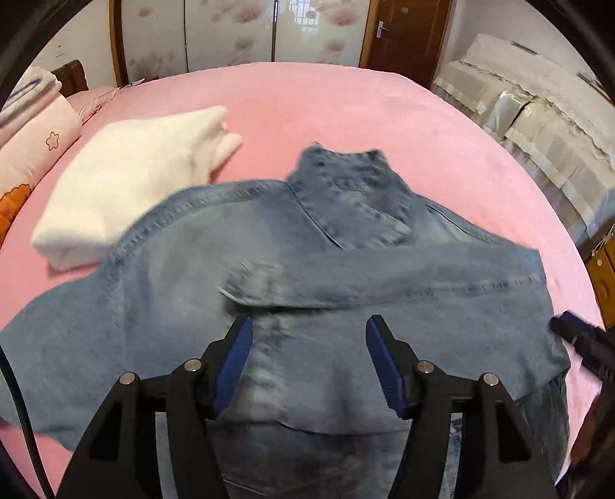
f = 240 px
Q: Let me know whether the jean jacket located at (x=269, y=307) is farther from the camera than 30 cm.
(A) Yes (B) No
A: B
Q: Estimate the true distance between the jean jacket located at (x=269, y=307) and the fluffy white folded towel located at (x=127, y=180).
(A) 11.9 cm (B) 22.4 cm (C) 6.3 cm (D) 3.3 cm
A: B
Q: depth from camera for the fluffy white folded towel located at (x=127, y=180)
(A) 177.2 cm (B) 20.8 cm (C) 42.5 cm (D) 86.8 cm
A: B
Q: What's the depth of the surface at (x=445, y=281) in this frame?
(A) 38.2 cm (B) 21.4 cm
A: B
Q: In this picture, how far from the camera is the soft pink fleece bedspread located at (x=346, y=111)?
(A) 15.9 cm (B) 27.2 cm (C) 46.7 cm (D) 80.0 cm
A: C
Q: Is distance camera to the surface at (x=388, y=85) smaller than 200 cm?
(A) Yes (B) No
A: A
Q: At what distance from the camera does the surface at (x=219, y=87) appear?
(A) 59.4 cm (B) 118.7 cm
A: A
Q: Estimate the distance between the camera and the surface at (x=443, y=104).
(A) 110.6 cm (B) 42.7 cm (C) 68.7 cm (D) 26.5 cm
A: C
